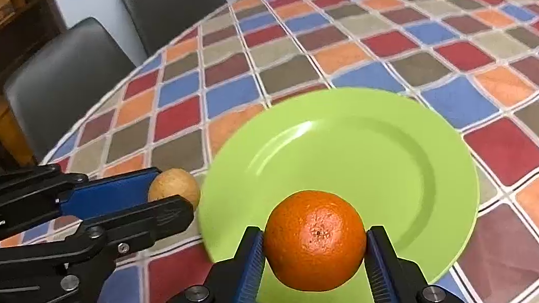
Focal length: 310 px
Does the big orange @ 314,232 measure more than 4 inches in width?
No
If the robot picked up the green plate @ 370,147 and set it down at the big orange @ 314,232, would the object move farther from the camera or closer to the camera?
Closer
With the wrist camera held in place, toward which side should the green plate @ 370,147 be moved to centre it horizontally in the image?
Left
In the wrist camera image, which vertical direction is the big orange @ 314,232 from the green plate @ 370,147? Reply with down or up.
Down
